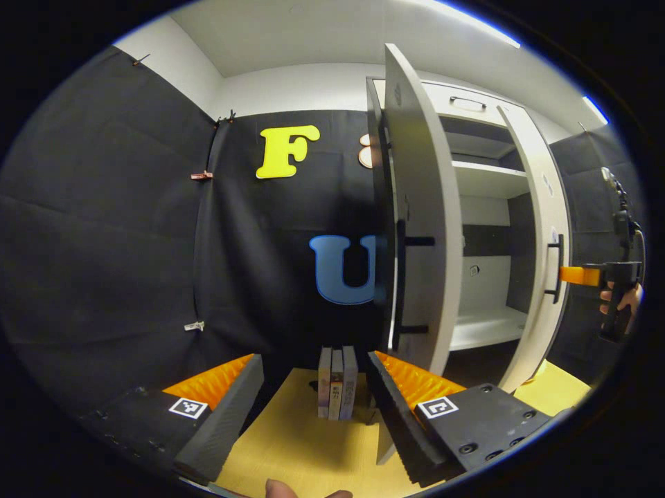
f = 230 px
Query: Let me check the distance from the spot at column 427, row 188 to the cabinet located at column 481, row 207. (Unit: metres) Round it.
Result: 0.61m
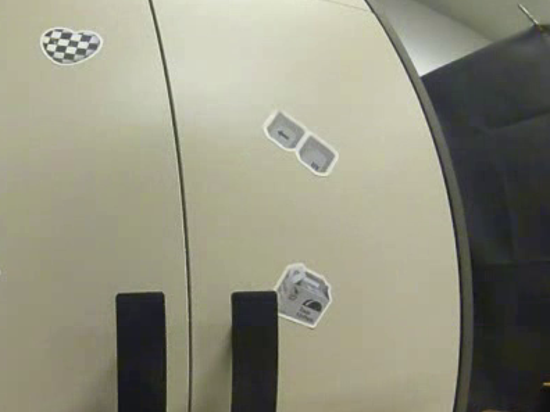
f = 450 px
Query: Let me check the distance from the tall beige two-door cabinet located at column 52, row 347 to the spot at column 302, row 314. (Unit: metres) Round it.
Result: 0.18m
